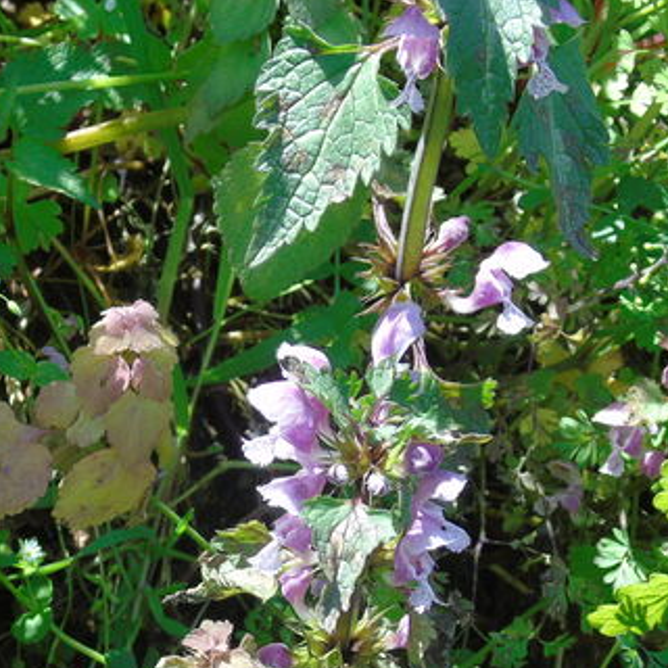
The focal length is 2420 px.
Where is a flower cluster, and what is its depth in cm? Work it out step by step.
Pixel: (349, 476)
Endpoints: (278, 351), (433, 602)
Apparent size = sqrt((433 - 278)**2 + (602 - 351)**2) = 295 px
Real size ~ 5.2 cm
Distance = focal length * real size / apparent size = 2420 * 5.2 / 295 = 42.7 cm
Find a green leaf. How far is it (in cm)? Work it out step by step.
Pixel: (316, 138)
Endpoints: (253, 268), (347, 55)
Apparent size = sqrt((347 - 253)**2 + (268 - 55)**2) = 233 px
Real size ~ 4.1 cm
Distance = focal length * real size / apparent size = 2420 * 4.1 / 233 = 42.6 cm
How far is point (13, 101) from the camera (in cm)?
49.6
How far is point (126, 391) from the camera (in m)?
0.474
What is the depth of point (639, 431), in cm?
50.6
